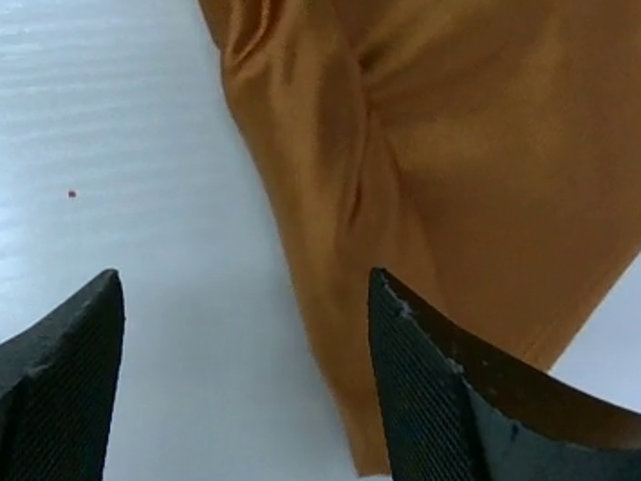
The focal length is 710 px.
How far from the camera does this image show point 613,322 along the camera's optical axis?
0.239 m

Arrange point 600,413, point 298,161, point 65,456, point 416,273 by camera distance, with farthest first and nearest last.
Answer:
point 416,273, point 298,161, point 65,456, point 600,413

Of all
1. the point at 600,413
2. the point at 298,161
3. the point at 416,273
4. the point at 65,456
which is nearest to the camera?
the point at 600,413

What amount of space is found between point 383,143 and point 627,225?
0.286ft

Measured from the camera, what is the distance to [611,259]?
0.764 feet

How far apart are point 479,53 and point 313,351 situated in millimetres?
99

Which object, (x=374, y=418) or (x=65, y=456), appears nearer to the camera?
(x=65, y=456)

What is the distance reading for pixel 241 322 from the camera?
0.201 metres

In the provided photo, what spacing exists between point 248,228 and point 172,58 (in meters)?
0.051

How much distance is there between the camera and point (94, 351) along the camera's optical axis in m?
0.121

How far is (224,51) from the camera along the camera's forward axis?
0.179 m

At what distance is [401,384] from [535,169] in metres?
0.119

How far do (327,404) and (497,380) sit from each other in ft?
0.414

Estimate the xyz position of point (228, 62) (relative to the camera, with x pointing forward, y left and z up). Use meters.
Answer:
(0.179, 0.024, 0.046)

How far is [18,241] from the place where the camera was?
17.8cm

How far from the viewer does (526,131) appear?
216 millimetres

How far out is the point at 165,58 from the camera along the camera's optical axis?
18.0cm

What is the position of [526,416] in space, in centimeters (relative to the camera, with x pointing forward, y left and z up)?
(8.1, -2.2, -1.9)

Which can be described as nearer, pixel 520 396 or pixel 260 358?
pixel 520 396

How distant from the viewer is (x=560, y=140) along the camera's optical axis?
0.723 feet

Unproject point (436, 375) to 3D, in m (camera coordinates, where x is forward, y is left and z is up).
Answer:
(0.099, -0.015, -0.018)

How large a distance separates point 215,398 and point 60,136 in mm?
85

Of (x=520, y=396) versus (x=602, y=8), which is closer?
(x=520, y=396)
